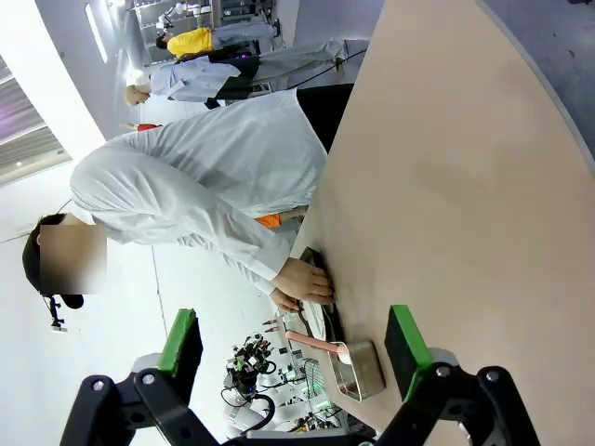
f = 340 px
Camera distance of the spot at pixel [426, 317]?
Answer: roughly 40.6 cm
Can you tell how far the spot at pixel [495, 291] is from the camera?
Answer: roughly 27.3 cm
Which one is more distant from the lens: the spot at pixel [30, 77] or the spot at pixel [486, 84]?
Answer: the spot at pixel [30, 77]
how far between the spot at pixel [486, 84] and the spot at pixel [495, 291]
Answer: roughly 18.4 cm
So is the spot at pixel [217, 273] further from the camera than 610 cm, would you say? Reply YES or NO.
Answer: NO
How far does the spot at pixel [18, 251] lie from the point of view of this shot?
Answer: roughly 397.9 cm
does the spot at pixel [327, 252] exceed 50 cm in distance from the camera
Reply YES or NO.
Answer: YES
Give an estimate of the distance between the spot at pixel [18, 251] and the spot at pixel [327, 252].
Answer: roughly 549.5 cm
